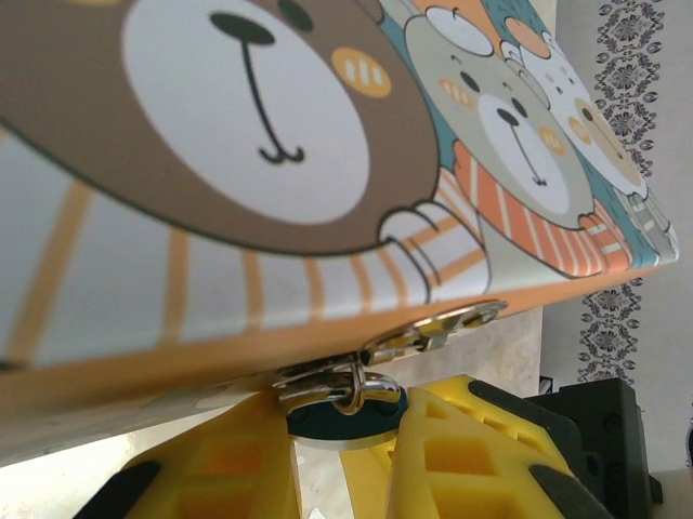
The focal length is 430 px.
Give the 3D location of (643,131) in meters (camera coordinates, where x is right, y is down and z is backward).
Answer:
(0.393, -0.170, -0.544)

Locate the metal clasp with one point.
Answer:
(433, 327)

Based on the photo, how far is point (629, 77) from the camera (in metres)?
0.547

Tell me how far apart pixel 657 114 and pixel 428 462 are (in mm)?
643

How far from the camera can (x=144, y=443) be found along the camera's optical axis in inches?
6.32

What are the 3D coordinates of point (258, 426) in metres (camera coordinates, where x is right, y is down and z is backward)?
(-0.014, 0.029, -0.076)

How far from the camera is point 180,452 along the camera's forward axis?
6.7cm

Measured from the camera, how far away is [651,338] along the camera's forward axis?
0.563 m

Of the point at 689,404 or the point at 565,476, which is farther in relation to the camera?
the point at 689,404

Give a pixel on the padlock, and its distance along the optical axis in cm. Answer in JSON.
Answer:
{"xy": [347, 420], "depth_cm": 8.1}

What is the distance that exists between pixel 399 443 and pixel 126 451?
12.9 centimetres

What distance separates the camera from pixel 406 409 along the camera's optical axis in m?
0.084

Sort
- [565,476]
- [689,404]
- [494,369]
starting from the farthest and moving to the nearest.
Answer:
[689,404] > [494,369] > [565,476]

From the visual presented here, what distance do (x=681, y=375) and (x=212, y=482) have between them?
683 millimetres

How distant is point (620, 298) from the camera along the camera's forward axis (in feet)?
1.900

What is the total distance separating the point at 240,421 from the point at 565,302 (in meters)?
0.649

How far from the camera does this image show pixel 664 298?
550 millimetres

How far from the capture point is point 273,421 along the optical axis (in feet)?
0.257

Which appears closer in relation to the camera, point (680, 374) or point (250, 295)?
point (250, 295)
